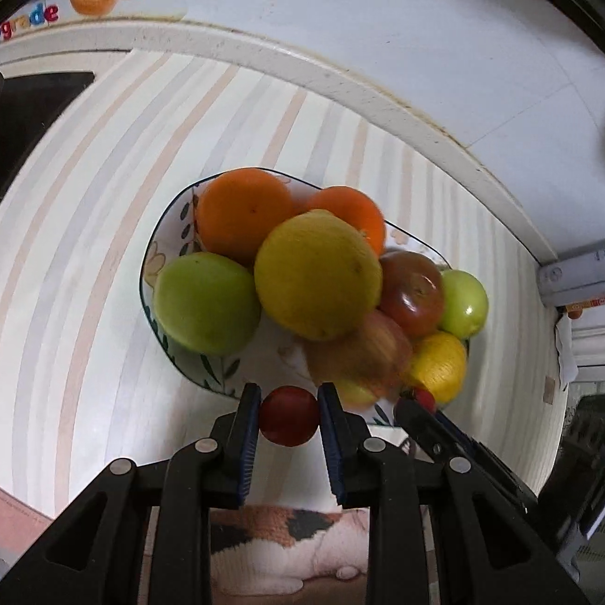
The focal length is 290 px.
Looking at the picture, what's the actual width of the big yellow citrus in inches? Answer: approximately 2.2 inches
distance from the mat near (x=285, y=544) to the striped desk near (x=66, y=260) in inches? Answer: approximately 11.1 inches
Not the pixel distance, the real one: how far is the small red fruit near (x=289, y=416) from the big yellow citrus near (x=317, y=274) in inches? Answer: approximately 2.2 inches
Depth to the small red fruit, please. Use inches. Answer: approximately 4.1 inches
